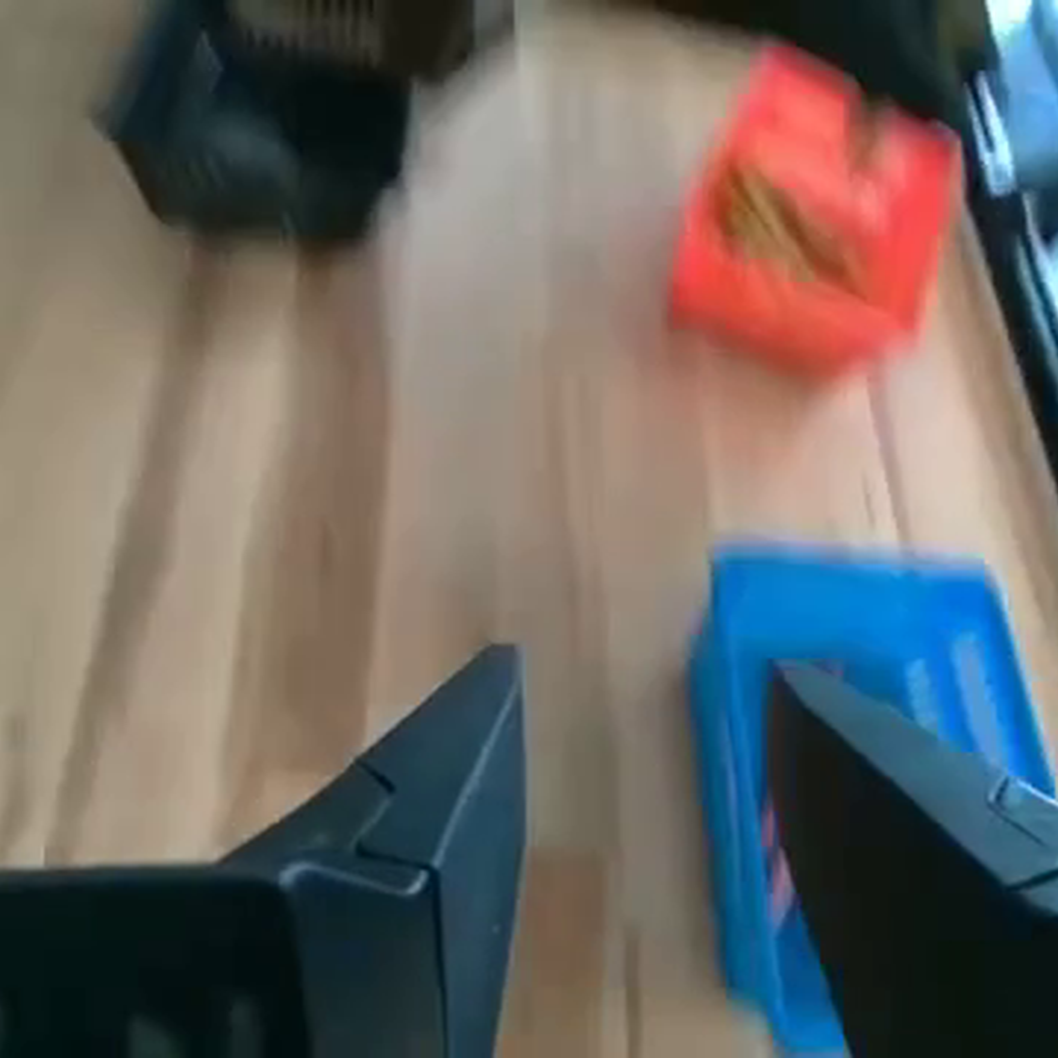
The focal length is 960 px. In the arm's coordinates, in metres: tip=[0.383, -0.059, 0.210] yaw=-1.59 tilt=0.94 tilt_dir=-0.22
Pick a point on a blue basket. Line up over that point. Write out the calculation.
Blue basket: at (906, 639)
Where the gripper would land: (425, 955)
Gap right in the image ≈ 0.173 m
Gap up in the image ≈ 0.117 m
Image right, in the arm's axes = (cos(yaw), sin(yaw)) = (cos(-1.59), sin(-1.59)) = (-0.019, -1.000)
Image up, in the arm's axes = (-sin(yaw), cos(yaw)) = (1.000, -0.019)
Move = gap right * image right + gap up * image up = 0.173 * (-0.019, -1.000) + 0.117 * (1.000, -0.019) = (0.114, -0.175) m
New position = tip + move = (0.383, -0.059) + (0.114, -0.175) = (0.497, -0.234) m
Distance to move = sqrt(0.114^2 + (-0.175)^2) = 0.209 m
Lined up before the move (within 0.02 m)? 0.209 >= 0.02, so no
